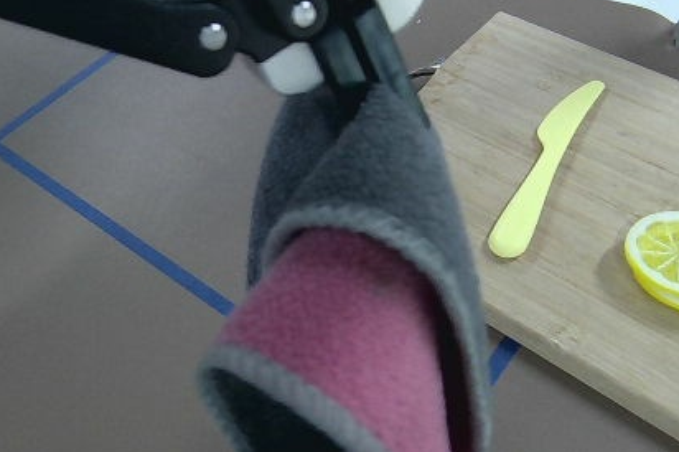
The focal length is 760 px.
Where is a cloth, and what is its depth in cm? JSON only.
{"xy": [305, 395], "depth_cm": 11.3}
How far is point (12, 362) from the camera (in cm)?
45.6
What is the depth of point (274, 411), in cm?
14.5
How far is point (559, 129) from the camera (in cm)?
50.3
